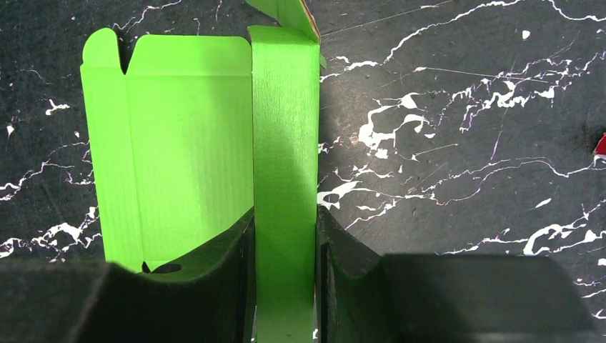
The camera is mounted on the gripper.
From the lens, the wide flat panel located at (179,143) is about 18 centimetres away.
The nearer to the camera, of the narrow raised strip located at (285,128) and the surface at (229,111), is the narrow raised strip located at (285,128).
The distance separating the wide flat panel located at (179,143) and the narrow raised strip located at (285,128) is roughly 10 centimetres.
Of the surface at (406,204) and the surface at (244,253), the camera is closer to the surface at (244,253).
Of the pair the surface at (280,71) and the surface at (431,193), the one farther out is the surface at (431,193).
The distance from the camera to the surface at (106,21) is 18 centimetres.
